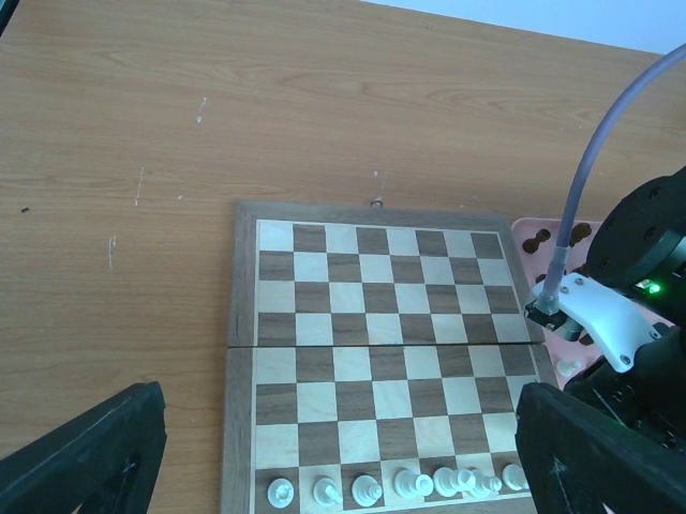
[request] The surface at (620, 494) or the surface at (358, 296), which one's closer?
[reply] the surface at (620, 494)
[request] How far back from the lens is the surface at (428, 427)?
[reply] 13.0 inches
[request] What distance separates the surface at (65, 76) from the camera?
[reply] 17.9 inches
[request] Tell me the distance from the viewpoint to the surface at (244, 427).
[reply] 12.0 inches
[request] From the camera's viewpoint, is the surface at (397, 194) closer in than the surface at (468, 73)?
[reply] yes
